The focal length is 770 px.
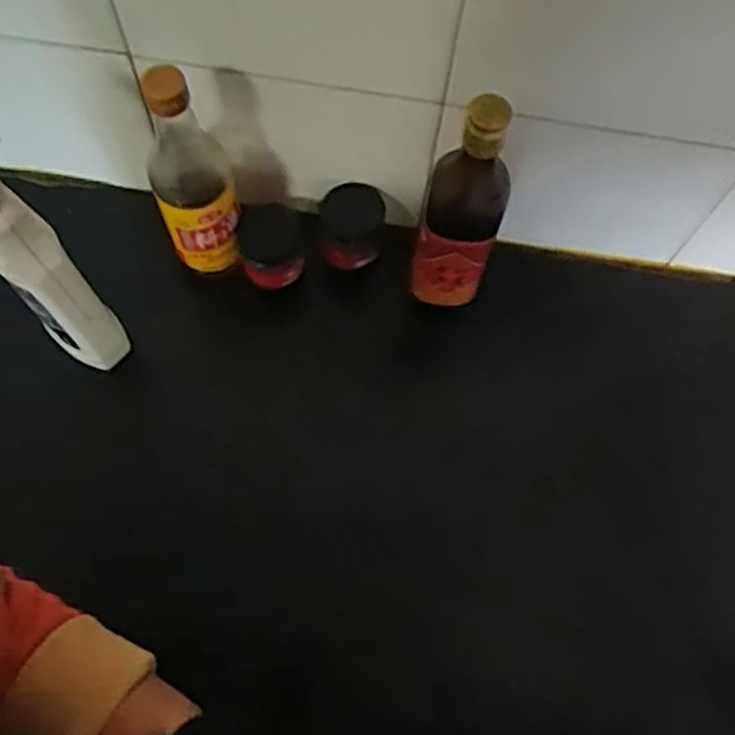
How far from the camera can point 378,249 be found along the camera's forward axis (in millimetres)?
749

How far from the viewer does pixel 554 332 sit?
84.2 cm

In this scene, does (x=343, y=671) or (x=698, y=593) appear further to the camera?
(x=343, y=671)

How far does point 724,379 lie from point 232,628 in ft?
2.189

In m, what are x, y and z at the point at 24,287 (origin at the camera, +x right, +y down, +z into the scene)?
(-0.264, -0.061, 0.588)

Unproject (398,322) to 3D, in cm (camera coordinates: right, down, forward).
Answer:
(3.4, -5.1, 85.7)

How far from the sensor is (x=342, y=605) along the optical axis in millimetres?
993

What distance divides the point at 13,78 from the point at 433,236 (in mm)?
364

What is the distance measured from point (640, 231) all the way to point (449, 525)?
42.9cm

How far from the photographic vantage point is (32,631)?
0.386 m

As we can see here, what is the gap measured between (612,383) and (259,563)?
0.492m

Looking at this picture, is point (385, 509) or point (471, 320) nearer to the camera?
point (471, 320)

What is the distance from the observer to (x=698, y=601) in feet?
2.927

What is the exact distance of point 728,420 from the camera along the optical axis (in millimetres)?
848

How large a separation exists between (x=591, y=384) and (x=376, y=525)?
1.048 feet

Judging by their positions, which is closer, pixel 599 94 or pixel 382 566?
pixel 599 94

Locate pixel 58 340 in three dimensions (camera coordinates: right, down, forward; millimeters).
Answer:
(-279, -25, 692)

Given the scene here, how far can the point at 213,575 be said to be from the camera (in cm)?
97.6

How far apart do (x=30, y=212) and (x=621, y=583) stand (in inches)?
30.05

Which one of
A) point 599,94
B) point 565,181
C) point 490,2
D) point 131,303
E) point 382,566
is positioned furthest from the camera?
point 382,566

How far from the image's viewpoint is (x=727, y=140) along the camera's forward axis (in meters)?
0.609

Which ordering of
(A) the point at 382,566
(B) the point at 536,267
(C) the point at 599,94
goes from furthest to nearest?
(A) the point at 382,566
(B) the point at 536,267
(C) the point at 599,94

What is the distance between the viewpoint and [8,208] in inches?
20.66
